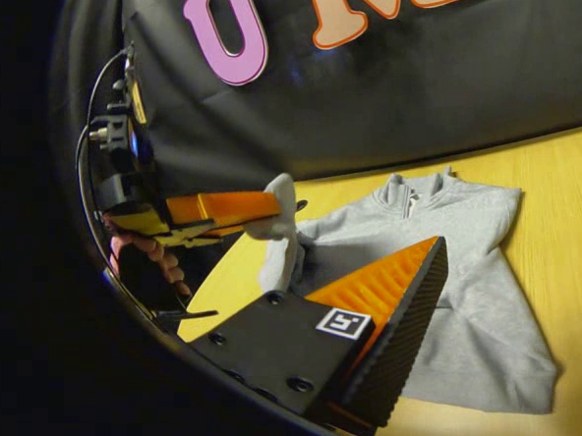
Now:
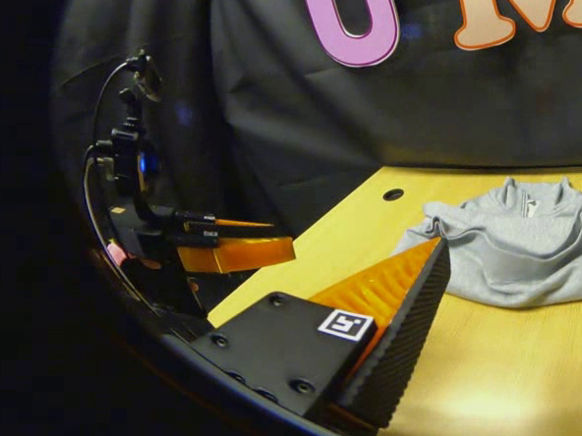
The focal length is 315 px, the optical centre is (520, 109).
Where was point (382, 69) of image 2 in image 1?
[263, 83]
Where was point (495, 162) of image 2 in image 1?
[387, 160]
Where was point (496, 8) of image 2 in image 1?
[347, 3]
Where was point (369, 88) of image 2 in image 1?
[256, 105]
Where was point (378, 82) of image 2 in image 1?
[262, 97]
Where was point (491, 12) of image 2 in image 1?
[342, 8]
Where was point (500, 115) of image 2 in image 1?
[372, 111]
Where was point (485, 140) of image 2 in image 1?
[365, 139]
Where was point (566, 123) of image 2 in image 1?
[436, 108]
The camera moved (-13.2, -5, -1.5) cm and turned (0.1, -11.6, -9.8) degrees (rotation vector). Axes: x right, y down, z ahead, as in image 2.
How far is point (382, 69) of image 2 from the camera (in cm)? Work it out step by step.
Match in image 1: (263, 83)
Lens distortion: too large to triangulate
Depth by eye ≈ 63.9 cm
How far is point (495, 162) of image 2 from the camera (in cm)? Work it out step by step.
Match in image 1: (387, 160)
Lens distortion: too large to triangulate
Depth by eye ≈ 70.8 cm
